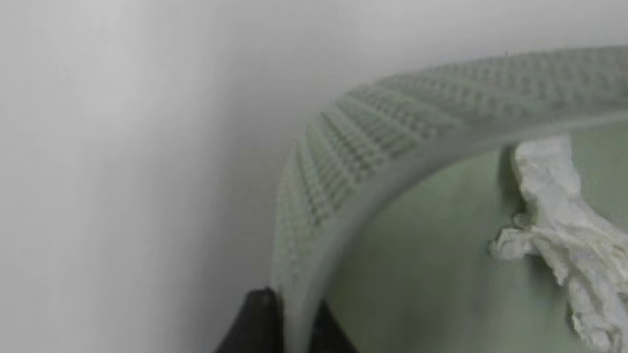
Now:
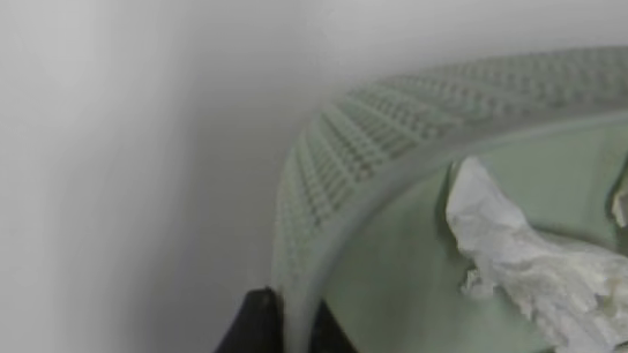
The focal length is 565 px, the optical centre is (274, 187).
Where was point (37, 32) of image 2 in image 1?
out of view
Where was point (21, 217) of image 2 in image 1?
[110, 163]
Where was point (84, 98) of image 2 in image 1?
[169, 48]
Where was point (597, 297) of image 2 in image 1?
out of view
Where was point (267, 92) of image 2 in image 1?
[337, 38]
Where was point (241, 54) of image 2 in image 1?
[313, 2]
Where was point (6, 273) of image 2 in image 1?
[96, 217]
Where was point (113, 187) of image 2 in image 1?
[194, 133]
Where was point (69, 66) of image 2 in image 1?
[155, 17]
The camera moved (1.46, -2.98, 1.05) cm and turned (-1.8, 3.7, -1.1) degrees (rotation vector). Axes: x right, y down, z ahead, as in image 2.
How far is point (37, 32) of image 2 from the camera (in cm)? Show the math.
Match in image 1: out of view, so can't triangulate
Depth by eye ≈ 19.7 cm
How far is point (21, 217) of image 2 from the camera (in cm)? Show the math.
Match in image 1: (110, 163)
Lens distortion: small
With the camera's turn undone = (110, 163) rotated by (1.8, -3.7, 1.1) degrees = (70, 141)
Disparity in y = 141 - 217 = -76 px
Pixels from centre = 141 - 187 = -46 px
Depth = (focal length * move down - pixels from centre * move ahead) / disparity = (565 * (-2.98) - (-46) * 1.05) / (-76) = (-1683.7 - (-48.3)) / (-76) = -1635.4 / (-76) = 21.5 cm
